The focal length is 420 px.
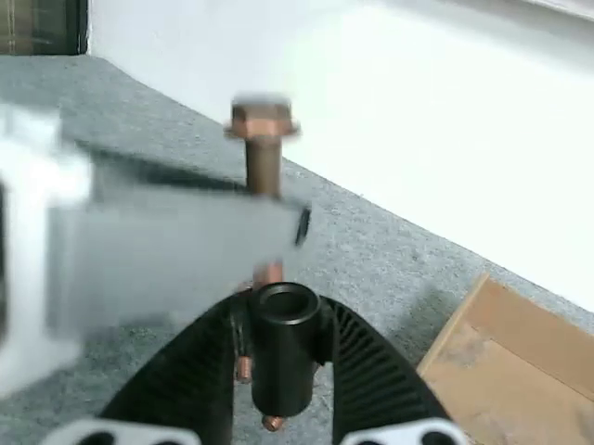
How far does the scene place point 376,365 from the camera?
0.09 metres

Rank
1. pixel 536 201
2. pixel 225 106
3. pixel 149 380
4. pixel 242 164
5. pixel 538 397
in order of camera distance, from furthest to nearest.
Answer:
1. pixel 225 106
2. pixel 242 164
3. pixel 536 201
4. pixel 538 397
5. pixel 149 380

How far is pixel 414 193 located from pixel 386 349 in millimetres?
426

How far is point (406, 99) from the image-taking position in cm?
47.3

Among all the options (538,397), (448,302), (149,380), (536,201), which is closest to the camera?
(149,380)

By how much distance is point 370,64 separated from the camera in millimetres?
479

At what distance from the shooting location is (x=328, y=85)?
51.5 centimetres

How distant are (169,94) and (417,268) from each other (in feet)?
1.55

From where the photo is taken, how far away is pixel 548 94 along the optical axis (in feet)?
1.33

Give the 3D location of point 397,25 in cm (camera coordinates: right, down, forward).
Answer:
(9.6, -21.2, 45.2)

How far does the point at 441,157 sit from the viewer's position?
1.561 feet

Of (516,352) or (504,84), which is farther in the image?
(504,84)

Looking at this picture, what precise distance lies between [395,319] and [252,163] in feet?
0.86

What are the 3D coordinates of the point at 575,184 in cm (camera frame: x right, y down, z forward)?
(26.8, -3.8, 42.1)

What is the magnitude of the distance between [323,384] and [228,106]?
45.5 centimetres

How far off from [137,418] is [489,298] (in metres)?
0.32

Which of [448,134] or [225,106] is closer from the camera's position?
[448,134]

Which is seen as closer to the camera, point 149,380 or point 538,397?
point 149,380

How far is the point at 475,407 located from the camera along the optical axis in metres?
0.28

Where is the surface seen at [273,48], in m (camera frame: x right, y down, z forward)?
(-0.045, -0.224, 0.539)

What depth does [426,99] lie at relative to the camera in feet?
1.52

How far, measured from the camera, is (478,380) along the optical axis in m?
0.31

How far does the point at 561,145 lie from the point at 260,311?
0.41 metres
